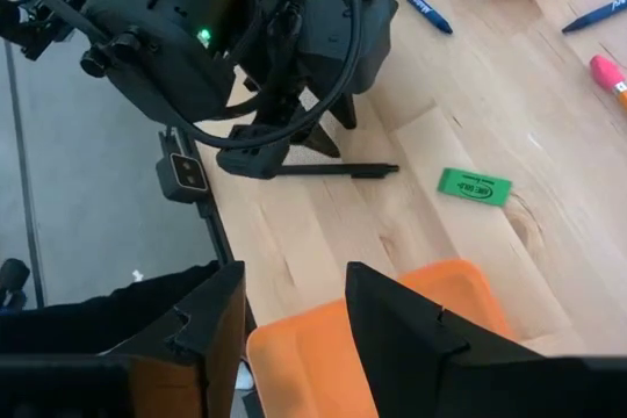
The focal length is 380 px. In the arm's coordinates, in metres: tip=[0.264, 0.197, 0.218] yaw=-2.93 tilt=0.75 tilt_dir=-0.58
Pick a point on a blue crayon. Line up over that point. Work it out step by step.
Blue crayon: at (583, 23)
Going straight down, the gripper lands at: (434, 271)
Gap right in the image ≈ 0.108 m
Gap up in the image ≈ 0.174 m
Image right, in the arm's axes = (cos(yaw), sin(yaw)) = (cos(-2.93), sin(-2.93)) = (-0.978, -0.210)
Image up, in the arm's axes = (-sin(yaw), cos(yaw)) = (0.210, -0.978)
Move = gap right × image right + gap up × image up = 0.108 × (-0.978, -0.210) + 0.174 × (0.210, -0.978) = (-0.069, -0.193) m
New position = tip + move = (0.264, 0.197) + (-0.069, -0.193) = (0.195, 0.004) m
Length of the move = √((-0.069)² + (-0.193)²) = 0.205 m
Lined up before the move (within 0.02 m)? 0.205 ≥ 0.02, so no
